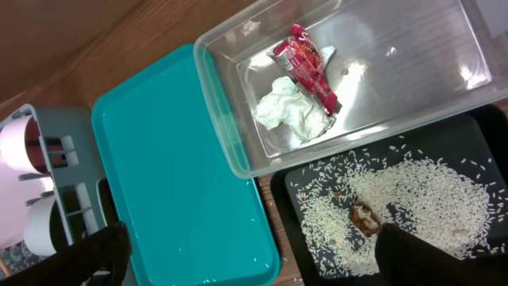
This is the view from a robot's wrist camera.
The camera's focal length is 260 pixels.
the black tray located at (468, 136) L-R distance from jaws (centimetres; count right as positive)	+25.3
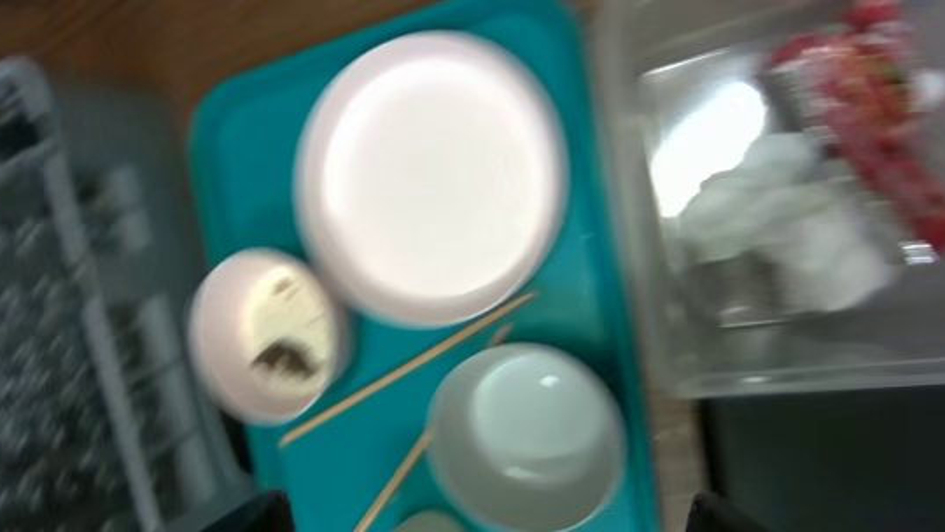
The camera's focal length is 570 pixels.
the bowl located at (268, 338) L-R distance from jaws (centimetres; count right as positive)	-16.6
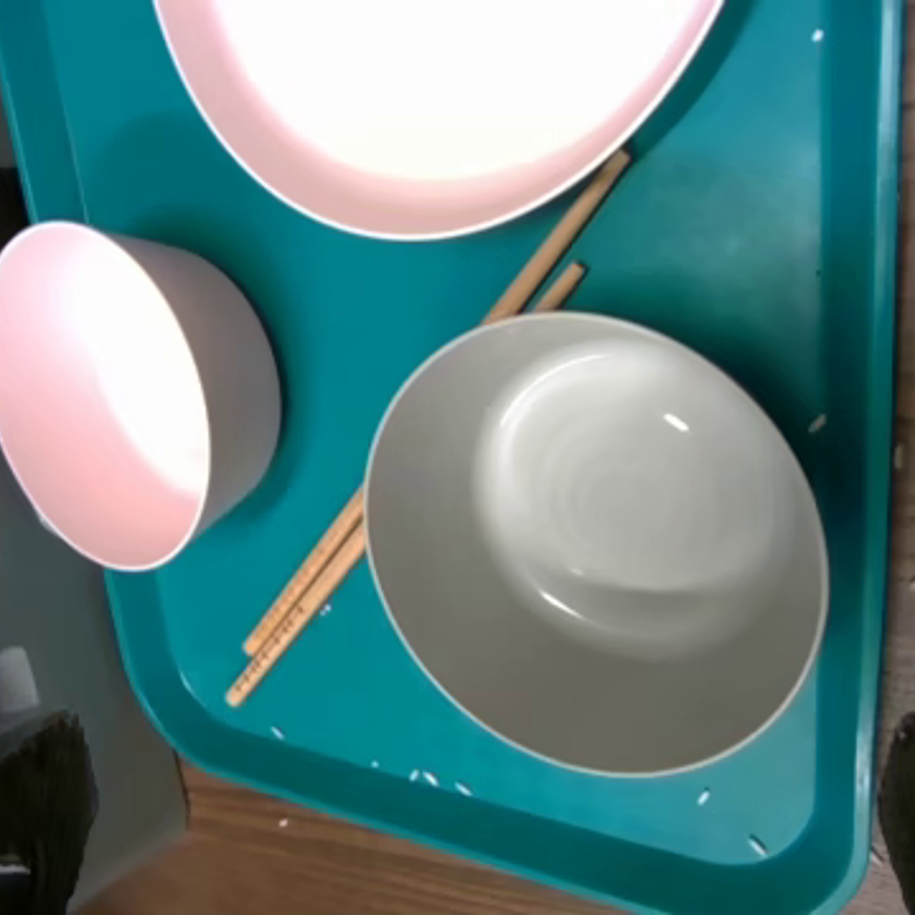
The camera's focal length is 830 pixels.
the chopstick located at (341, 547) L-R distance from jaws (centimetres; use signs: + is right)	-5.2
